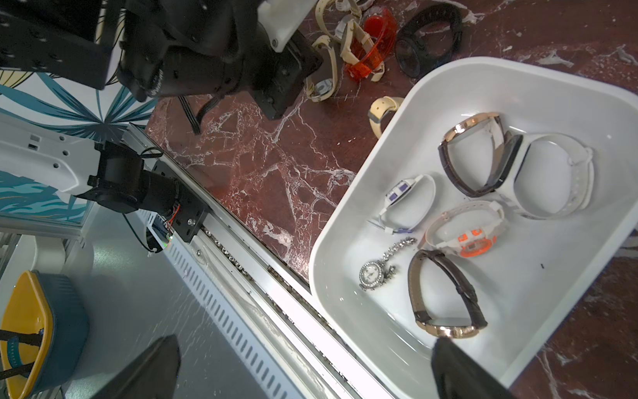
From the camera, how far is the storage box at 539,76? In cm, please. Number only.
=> 20.4
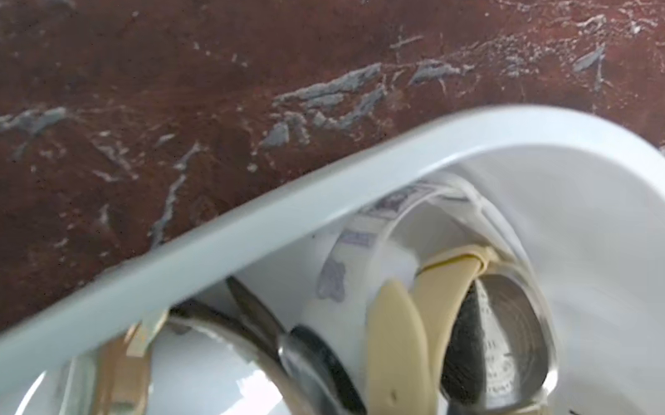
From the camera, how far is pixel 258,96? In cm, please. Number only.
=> 13.7
